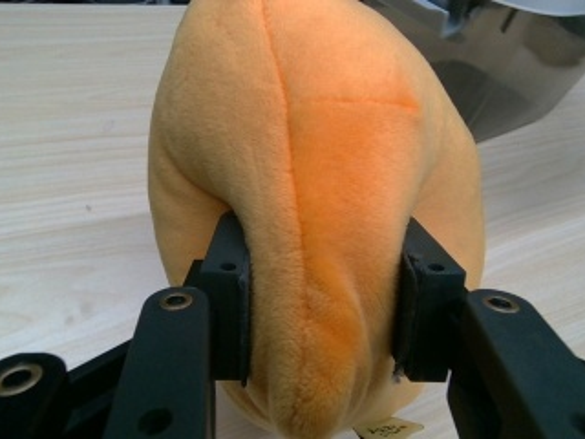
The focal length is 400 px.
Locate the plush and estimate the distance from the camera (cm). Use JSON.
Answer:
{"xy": [313, 183], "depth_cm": 8.0}

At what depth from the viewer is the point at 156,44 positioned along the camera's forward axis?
375mm

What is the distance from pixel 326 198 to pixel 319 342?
28 millimetres

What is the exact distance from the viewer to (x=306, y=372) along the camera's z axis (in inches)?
2.97

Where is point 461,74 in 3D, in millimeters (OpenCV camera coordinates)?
(117, -101, 277)

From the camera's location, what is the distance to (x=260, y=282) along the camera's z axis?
0.08 metres

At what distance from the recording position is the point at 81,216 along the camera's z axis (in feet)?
0.74

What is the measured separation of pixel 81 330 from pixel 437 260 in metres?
0.17

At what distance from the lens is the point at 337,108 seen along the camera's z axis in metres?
0.08

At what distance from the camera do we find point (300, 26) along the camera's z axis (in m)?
0.09

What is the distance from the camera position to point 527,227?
0.981ft

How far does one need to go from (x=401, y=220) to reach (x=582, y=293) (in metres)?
0.25

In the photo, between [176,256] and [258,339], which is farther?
[176,256]

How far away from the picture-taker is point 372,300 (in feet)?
0.27

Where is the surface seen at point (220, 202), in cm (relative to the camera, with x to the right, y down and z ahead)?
(-1.8, -0.4, 10.0)

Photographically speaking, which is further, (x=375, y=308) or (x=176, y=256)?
(x=176, y=256)

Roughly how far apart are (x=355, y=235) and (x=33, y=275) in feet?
0.62
